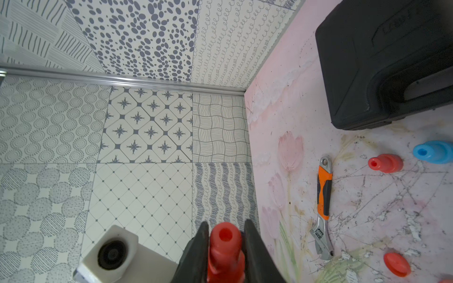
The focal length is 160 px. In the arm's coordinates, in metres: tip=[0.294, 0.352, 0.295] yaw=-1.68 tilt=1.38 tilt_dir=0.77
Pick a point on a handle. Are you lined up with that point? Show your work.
Handle: at (225, 236)
Spot straight below the gripper: right of the image
Gap right in the image ≈ 0.008 m (measured parallel to the ground, though from here the point appears left of the landing spot)
Gap up in the image ≈ -0.001 m
Image right, in the arm's axes = (cos(yaw), sin(yaw)) = (cos(-1.68), sin(-1.68)) = (-0.109, -0.994)
Image up, in the arm's axes = (-sin(yaw), cos(yaw)) = (0.994, -0.109)
Move = gap right · image right + gap up · image up = 0.008 · (-0.109, -0.994) + (-0.001) · (0.994, -0.109) = (-0.002, -0.008) m
Goal = tip + move = (0.294, 0.352) + (-0.002, -0.008) = (0.292, 0.344) m
Length of the move = √((-0.002)² + (-0.008)²) = 0.008 m
Lined up (within 0.02 m)? 0.008 < 0.02, so yes
